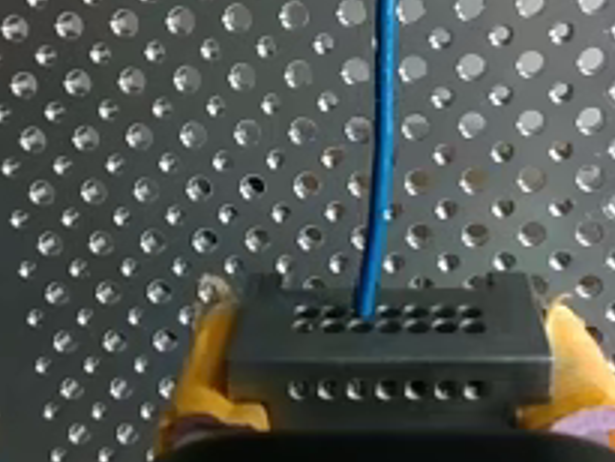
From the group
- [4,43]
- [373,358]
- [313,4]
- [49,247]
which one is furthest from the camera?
[49,247]

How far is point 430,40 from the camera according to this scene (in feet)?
0.996

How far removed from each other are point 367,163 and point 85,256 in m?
0.114

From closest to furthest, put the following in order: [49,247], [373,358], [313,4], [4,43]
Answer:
[373,358], [313,4], [4,43], [49,247]

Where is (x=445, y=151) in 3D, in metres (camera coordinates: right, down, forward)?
(0.049, -0.028, 0.317)

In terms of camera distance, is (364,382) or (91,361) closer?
(364,382)

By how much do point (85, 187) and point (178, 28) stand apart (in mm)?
70

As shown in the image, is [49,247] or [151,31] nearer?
[151,31]

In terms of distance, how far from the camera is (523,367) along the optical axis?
0.370 feet

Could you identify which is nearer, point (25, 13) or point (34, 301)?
point (25, 13)

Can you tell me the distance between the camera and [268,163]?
327mm

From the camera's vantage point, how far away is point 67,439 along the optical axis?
1.232 feet

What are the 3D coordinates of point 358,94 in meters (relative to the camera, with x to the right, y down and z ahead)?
(0.018, -0.048, 0.313)

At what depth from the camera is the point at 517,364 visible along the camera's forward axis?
0.113 metres

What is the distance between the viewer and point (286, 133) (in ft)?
1.054

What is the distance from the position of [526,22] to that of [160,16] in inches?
4.94

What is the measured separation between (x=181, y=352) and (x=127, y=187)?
68 millimetres

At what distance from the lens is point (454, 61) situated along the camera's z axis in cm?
30.3

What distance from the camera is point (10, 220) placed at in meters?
0.350

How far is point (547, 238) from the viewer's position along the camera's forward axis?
31.6 centimetres

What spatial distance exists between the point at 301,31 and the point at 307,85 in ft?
0.061

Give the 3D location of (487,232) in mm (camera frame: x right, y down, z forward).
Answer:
(65, 1, 320)

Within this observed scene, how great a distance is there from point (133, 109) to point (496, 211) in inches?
5.31
